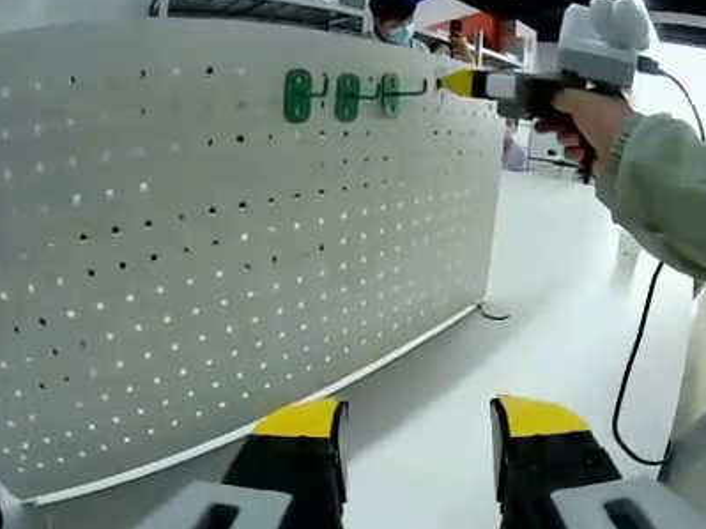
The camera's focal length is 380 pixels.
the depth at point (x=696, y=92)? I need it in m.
About 3.196 meters.

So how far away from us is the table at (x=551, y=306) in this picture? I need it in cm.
Depth: 57.7 centimeters.

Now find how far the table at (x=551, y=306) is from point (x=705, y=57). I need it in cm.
About 591.4 centimeters apart.

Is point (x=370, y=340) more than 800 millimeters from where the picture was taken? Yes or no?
no

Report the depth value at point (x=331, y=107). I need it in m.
0.303 meters from the camera.

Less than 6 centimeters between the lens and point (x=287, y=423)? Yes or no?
no

